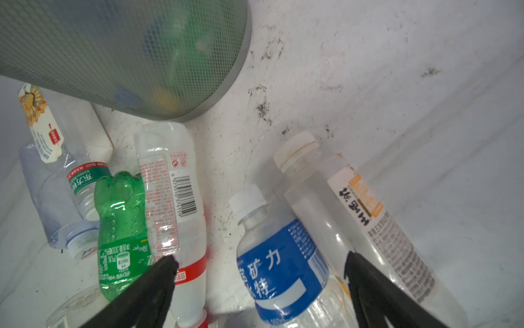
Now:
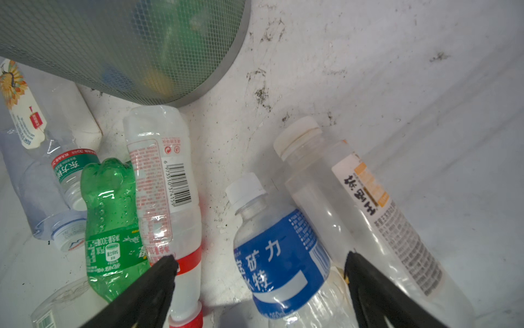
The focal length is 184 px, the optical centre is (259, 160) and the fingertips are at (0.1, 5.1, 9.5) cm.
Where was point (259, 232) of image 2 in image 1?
[260, 242]
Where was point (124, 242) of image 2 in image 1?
[134, 251]
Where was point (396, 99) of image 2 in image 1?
[390, 112]
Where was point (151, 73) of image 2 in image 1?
[159, 92]
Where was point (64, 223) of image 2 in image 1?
[77, 233]
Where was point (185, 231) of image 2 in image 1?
[191, 240]
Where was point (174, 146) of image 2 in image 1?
[181, 160]
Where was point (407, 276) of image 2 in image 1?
[401, 284]
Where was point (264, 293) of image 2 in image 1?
[265, 300]
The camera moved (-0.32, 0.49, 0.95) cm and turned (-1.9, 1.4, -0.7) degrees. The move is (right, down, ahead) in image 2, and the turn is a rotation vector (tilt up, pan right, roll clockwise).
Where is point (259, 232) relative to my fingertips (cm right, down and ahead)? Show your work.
In image 1: (260, 242)
Lens distortion: small
Corrected for the turn = (260, 242) rotated by (1.9, -1.4, 0.7) degrees = (255, 235)
Parallax in x = 255 - 259 = -4 px, too small to triangulate
Estimated depth ≈ 12.6 cm
Right of the camera ≈ 0.0 cm
Down from the camera ≈ 4.6 cm
Offset = (right, down, depth) - fingertips = (0.0, 4.6, 12.6) - (0.1, 5.1, 9.5) = (-0.1, -0.5, 3.1) cm
If I closed now, would that point be between the fingertips? no
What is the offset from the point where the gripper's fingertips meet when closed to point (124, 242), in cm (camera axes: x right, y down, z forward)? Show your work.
In image 1: (134, 251)
Lens distortion: small
Corrected for the turn = (134, 251) rotated by (1.9, -1.4, 0.7) degrees = (128, 243)
Parallax in x = 128 - 124 = 4 px, too small to triangulate
Estimated depth ≈ 17.1 cm
Right of the camera ≈ -12.6 cm
Down from the camera ≈ 7.2 cm
Offset = (right, down, depth) - fingertips = (-12.6, 7.2, 17.1) - (0.1, 5.1, 9.5) = (-12.7, 2.1, 7.6) cm
If I closed now, would that point be between the fingertips? no
